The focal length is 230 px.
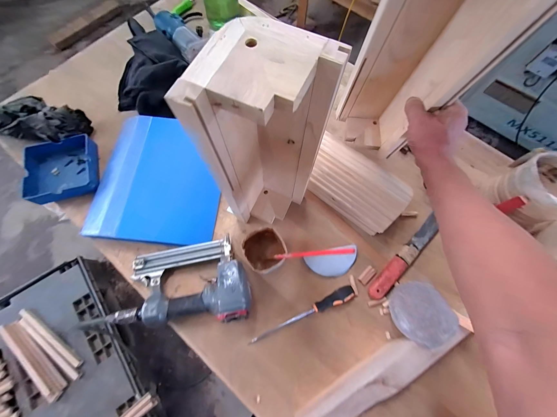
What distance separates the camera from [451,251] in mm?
285

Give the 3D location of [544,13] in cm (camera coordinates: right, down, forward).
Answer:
(24.5, -17.9, 21.6)

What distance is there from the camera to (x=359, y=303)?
48.7cm

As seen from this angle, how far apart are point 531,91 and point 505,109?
0.159 meters

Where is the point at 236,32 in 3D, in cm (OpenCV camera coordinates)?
(-3.8, -16.0, 21.3)

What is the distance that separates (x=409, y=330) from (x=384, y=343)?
57mm

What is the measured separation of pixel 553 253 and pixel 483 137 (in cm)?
136.3

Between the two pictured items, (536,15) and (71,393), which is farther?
(71,393)

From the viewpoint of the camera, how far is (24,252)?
1219 millimetres

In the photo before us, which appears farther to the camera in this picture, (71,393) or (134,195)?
(71,393)

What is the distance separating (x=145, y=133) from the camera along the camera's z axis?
56.8 centimetres

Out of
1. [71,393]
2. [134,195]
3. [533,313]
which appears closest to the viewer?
[533,313]

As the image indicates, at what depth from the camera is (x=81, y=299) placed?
3.371 ft

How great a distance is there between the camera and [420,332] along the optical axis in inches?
17.14

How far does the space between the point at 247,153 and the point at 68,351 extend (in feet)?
4.032

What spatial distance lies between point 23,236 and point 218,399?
4.209 feet

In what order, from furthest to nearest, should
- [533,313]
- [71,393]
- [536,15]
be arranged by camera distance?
[71,393] → [536,15] → [533,313]

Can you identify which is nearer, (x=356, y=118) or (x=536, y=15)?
(x=536, y=15)

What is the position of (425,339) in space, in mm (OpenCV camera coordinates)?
(268, 241, 429)

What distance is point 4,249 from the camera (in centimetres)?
121.8

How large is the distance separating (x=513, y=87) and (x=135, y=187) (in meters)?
1.716

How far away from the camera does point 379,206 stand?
46.9 cm

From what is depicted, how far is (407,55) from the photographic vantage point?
0.369 m
